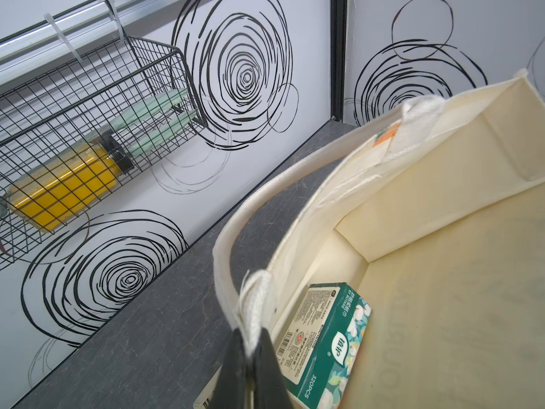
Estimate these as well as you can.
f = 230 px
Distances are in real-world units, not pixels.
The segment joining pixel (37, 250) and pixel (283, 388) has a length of 19.9 inches.
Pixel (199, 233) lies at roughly 23.1 inches from the camera.
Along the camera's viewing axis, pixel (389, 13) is 21.9 inches out.
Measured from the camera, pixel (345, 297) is 11.4 inches away.
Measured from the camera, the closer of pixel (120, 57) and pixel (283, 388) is pixel (283, 388).
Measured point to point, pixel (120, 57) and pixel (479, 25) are 25.4 inches apart.
